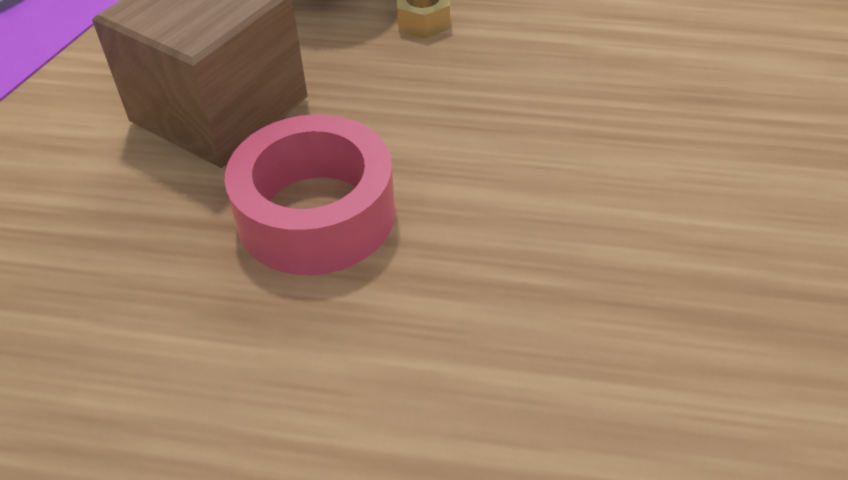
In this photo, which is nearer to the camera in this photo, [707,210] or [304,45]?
[707,210]

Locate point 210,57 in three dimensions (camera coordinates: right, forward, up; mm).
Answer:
(-61, 245, 52)

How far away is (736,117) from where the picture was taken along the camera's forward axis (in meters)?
0.282

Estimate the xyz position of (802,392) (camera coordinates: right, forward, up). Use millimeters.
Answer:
(94, 212, -38)

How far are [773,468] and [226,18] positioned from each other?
0.625 ft

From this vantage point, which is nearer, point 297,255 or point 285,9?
point 297,255

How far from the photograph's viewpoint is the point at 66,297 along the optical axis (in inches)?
9.40

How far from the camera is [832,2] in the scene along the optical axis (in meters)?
0.325

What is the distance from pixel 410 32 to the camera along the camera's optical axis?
31.7 centimetres

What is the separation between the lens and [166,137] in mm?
278

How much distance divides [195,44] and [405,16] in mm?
93

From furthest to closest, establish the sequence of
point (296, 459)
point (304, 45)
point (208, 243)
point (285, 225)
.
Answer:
point (304, 45) > point (208, 243) > point (285, 225) > point (296, 459)

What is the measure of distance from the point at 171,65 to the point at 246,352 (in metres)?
0.087

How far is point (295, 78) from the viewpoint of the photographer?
28.3 centimetres

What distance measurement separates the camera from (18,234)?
10.05 inches

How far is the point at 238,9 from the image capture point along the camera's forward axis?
25.6 cm

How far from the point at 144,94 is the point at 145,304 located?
7.2 cm
